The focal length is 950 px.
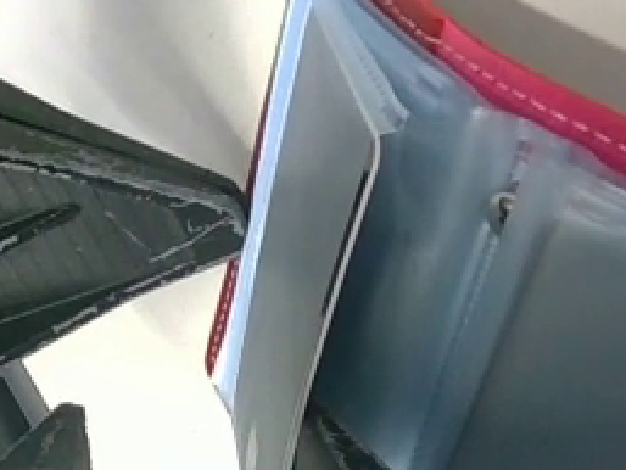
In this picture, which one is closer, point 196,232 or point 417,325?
point 417,325

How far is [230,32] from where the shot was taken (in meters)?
0.207

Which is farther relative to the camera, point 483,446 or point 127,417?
point 127,417

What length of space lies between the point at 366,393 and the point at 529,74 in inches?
2.02

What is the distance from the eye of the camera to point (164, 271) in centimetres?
19.4

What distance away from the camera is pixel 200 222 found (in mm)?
189

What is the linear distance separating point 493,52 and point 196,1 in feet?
0.318

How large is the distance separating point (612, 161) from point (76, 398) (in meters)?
0.219

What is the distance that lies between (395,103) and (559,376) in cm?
4.2

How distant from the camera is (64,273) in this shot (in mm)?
192

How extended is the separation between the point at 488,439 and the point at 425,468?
0.035ft

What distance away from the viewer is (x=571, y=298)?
0.126 meters

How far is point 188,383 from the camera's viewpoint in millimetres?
236

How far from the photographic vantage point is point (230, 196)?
190mm

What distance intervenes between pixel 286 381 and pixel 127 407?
0.133 metres

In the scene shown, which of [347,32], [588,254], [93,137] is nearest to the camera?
[588,254]

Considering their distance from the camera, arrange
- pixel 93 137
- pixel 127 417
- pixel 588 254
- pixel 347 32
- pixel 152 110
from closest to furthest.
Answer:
pixel 588 254, pixel 347 32, pixel 93 137, pixel 152 110, pixel 127 417

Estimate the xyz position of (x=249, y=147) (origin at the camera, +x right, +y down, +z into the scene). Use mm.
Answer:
(-14, -18, 204)

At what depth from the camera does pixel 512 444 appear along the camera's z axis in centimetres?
13.6

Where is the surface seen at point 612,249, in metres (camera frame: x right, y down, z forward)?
(0.036, 0.002, 0.122)

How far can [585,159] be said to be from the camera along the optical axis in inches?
4.88

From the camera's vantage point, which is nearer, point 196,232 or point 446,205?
point 446,205

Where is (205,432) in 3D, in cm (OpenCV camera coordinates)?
(-2.7, 4.9, 23.2)
